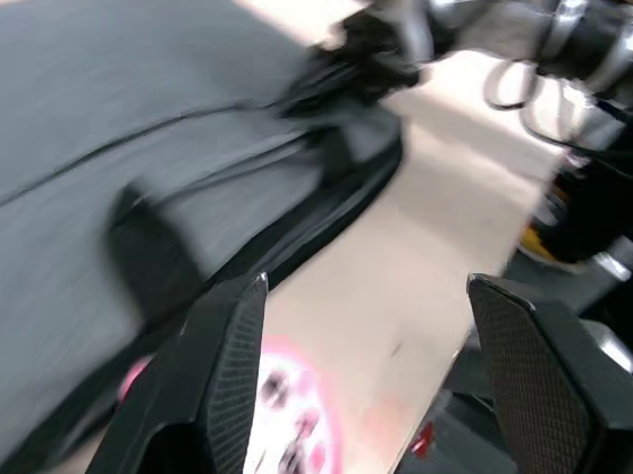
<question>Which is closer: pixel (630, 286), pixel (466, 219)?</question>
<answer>pixel (466, 219)</answer>
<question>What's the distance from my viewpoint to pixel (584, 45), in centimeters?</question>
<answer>31 cm</answer>
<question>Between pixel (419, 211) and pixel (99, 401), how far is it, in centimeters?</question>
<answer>23 cm</answer>
